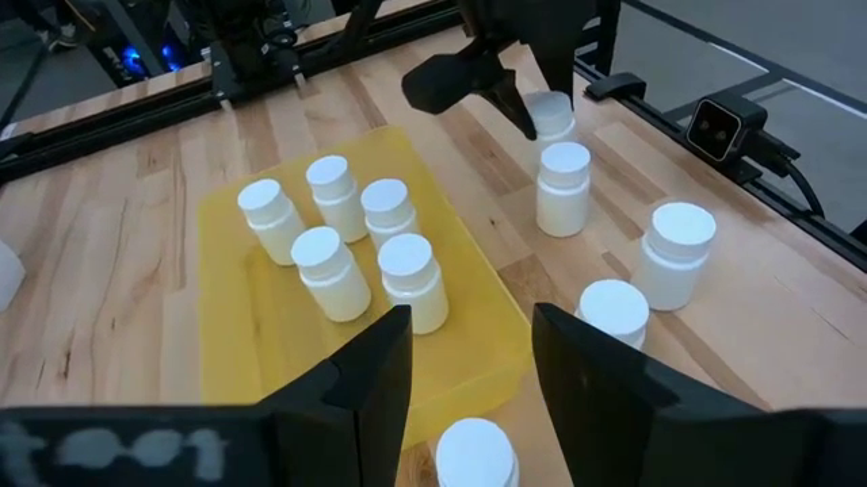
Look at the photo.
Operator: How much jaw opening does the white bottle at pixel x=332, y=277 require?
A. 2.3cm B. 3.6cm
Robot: B
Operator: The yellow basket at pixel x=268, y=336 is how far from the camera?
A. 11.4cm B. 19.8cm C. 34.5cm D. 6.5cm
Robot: C
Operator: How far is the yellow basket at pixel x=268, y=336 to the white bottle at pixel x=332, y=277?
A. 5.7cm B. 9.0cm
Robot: B
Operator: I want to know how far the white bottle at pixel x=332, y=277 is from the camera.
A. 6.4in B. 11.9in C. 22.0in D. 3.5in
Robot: B
